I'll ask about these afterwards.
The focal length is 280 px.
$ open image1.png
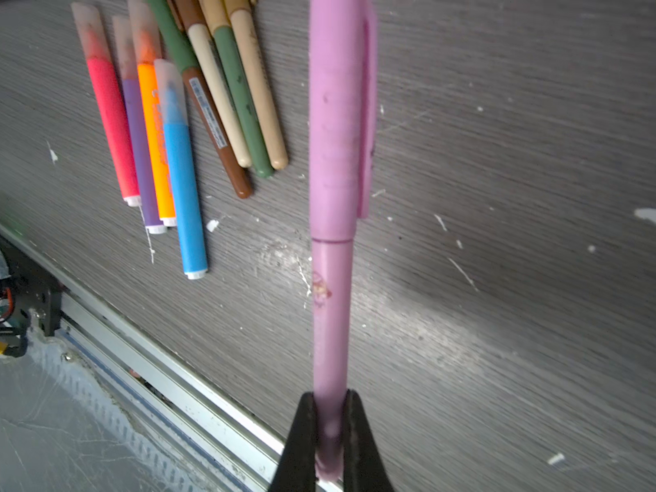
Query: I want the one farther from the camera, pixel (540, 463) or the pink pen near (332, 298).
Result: Pixel (540, 463).
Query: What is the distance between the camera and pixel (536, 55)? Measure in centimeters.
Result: 11 centimetres.
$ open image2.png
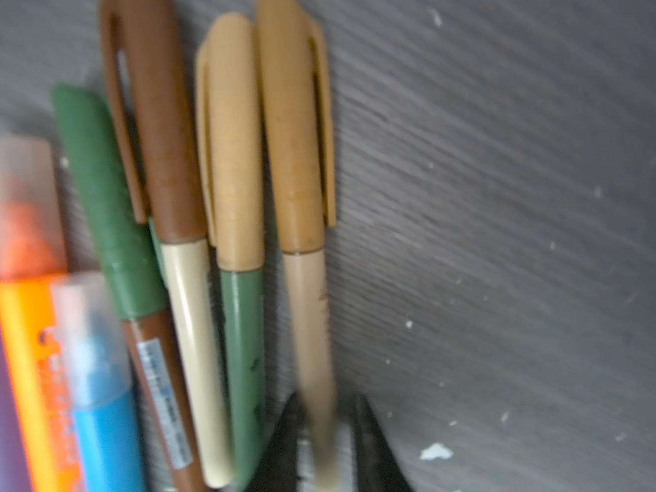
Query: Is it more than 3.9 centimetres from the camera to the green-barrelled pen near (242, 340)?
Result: Yes.
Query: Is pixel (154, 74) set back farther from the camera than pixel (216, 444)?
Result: No.
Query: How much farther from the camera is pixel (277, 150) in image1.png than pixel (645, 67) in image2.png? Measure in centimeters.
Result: 8 centimetres.
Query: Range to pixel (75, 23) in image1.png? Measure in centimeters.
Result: 20 centimetres.
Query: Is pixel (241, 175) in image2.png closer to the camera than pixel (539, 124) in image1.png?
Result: Yes.
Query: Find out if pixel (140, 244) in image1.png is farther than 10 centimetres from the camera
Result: Yes.
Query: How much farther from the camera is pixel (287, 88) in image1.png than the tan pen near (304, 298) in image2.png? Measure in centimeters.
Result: 8 centimetres.
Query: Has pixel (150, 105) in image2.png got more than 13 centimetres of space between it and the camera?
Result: No.
